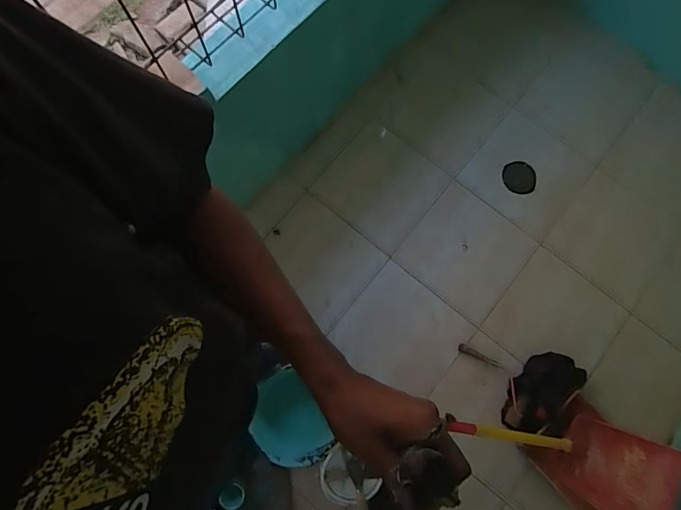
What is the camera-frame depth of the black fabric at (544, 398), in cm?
132.5
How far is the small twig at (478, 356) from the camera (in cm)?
139.4
